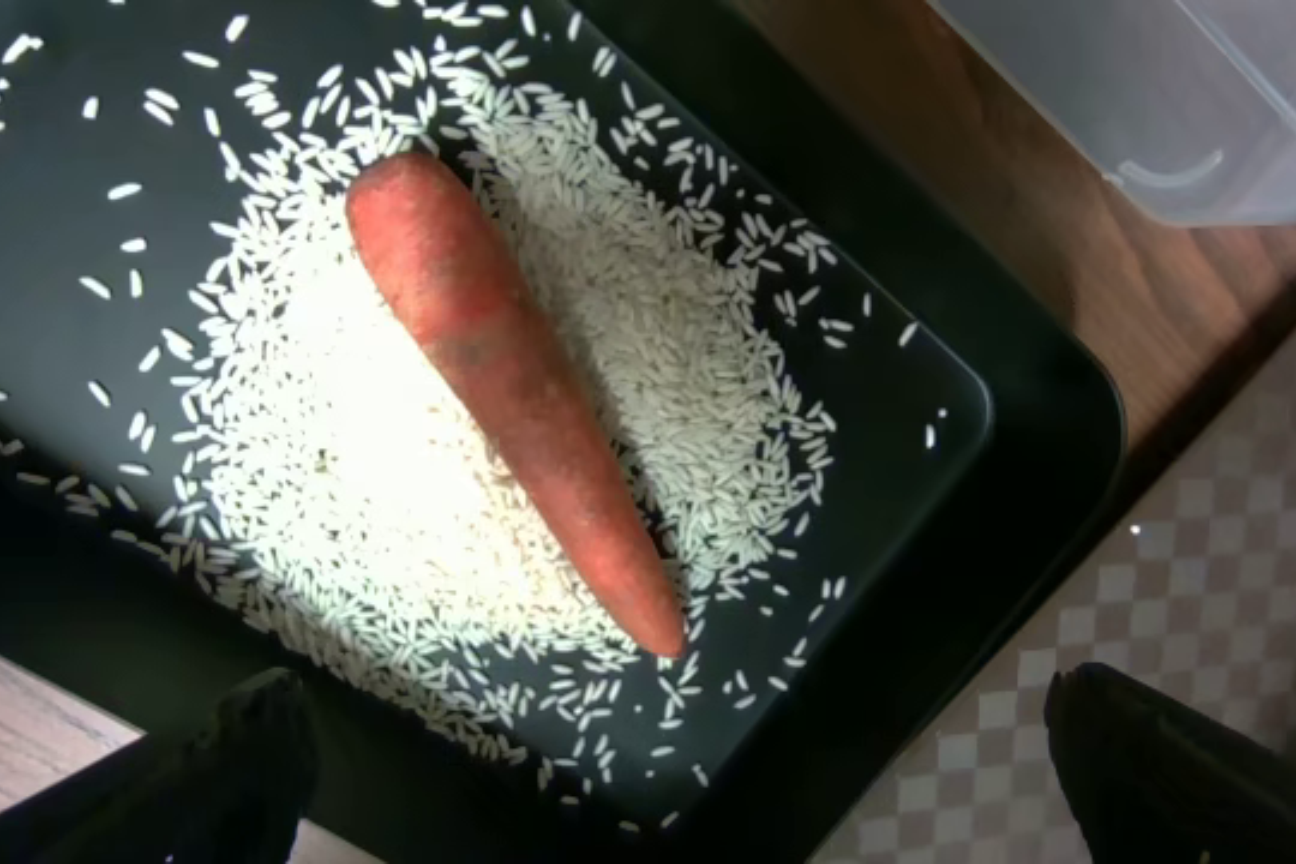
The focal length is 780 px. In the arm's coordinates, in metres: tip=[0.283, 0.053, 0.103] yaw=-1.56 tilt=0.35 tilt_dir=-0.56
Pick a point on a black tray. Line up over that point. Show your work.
Black tray: at (66, 603)
Where the gripper would land: (600, 517)
Offset right in the image: about -0.114 m
Offset up in the image: about -0.015 m
Image right, in the arm's axes = (cos(yaw), sin(yaw)) = (cos(-1.56), sin(-1.56)) = (0.011, -1.000)
Image up, in the arm's axes = (-sin(yaw), cos(yaw)) = (1.000, 0.011)
Move = offset right * image right + offset up * image up = -0.114 * (0.011, -1.000) + (-0.015) * (1.000, 0.011) = (-0.016, 0.114) m
Target = tip + move = (0.283, 0.053) + (-0.016, 0.114) = (0.267, 0.167) m
Length of the move = sqrt((-0.016)^2 + 0.114^2) = 0.115 m
Already lined up (within 0.02 m)? 0.115 >= 0.02, so no
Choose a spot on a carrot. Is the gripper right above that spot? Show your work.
Carrot: at (435, 253)
Where the gripper would land: (600, 517)
Offset right in the image: about -0.033 m
Offset up in the image: about 0.059 m
Image right, in the arm's axes = (cos(yaw), sin(yaw)) = (cos(-1.56), sin(-1.56)) = (0.011, -1.000)
Image up, in the arm's axes = (-sin(yaw), cos(yaw)) = (1.000, 0.011)
Move = offset right * image right + offset up * image up = -0.033 * (0.011, -1.000) + 0.059 * (1.000, 0.011) = (0.059, 0.034) m
Target = tip + move = (0.283, 0.053) + (0.059, 0.034) = (0.342, 0.087) m
Length of the move = sqrt(0.059^2 + 0.034^2) = 0.068 m
Lined up (within 0.02 m)? 0.068 >= 0.02, so no
